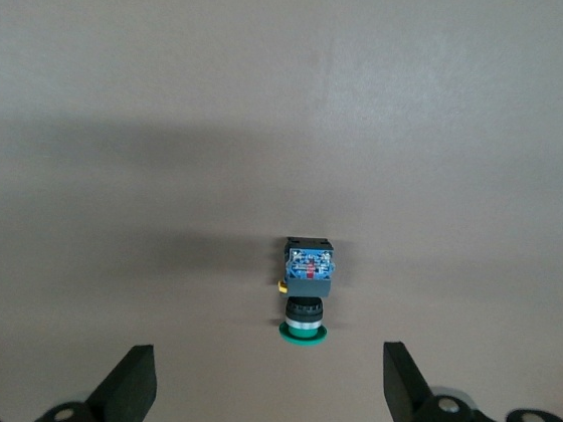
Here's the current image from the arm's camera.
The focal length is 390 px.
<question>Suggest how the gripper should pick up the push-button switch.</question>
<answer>Grip its body gently from the sides.</answer>
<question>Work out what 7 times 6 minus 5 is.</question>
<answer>37</answer>
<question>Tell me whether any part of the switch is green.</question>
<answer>Yes, it has a green part.</answer>
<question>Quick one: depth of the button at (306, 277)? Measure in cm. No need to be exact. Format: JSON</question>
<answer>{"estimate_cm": 28}</answer>
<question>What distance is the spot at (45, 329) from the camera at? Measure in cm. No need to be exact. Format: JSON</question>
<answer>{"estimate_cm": 33}</answer>
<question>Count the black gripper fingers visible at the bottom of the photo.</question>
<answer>There are two black gripper fingers.</answer>
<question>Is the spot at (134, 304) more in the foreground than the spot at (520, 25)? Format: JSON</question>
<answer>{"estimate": false}</answer>
